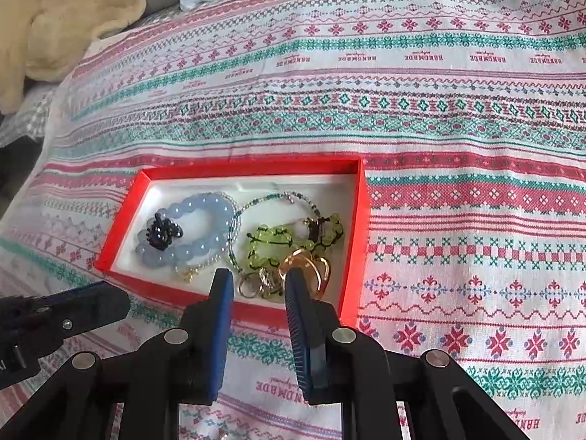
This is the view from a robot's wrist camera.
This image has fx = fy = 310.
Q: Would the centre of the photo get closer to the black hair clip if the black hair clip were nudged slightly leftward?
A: No.
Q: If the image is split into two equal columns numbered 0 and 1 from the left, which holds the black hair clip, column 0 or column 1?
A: Column 0.
